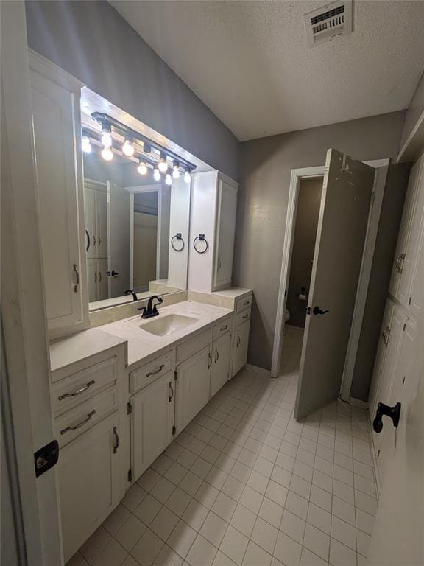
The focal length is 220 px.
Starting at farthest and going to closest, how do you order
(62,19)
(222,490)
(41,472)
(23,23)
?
(222,490) → (62,19) → (41,472) → (23,23)

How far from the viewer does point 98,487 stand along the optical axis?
1021mm

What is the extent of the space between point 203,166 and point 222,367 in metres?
1.83

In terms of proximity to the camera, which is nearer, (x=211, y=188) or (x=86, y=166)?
(x=86, y=166)

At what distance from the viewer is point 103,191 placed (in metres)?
1.52

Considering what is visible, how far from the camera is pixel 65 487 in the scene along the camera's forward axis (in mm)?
883

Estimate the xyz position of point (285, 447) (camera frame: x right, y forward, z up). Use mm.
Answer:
(541, 1637, -1202)

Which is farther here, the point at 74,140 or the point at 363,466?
the point at 363,466

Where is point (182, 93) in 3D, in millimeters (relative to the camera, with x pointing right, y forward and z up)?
(-209, 1571, 1330)

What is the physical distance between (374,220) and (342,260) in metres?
0.46

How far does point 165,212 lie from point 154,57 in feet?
3.41

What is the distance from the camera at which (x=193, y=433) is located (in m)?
1.70

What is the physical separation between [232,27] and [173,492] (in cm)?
258

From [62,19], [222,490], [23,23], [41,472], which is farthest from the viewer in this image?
[222,490]

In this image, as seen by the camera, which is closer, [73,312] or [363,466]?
[73,312]

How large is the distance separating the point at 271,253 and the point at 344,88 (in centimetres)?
135

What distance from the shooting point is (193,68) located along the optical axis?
1450 mm

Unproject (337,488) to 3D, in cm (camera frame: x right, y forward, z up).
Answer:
(77, 137, -126)

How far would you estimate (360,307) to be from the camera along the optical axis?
6.68ft

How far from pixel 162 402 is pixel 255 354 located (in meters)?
1.47

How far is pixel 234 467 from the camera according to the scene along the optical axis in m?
1.46

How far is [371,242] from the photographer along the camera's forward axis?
76.0 inches

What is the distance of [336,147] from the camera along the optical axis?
6.59ft
